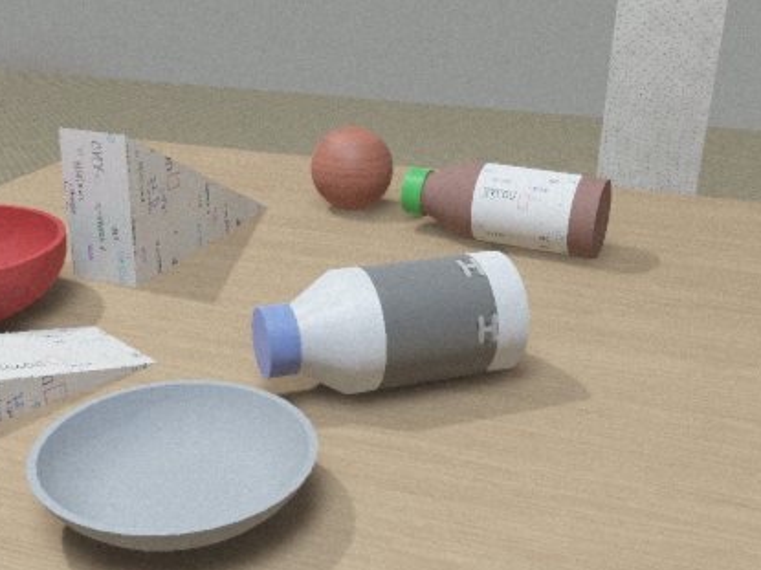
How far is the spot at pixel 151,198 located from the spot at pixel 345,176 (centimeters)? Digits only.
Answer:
15
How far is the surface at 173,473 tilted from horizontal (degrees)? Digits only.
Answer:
0
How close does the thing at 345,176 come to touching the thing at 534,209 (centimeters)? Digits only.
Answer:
2
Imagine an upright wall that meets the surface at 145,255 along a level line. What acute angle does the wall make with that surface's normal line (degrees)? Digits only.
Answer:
90
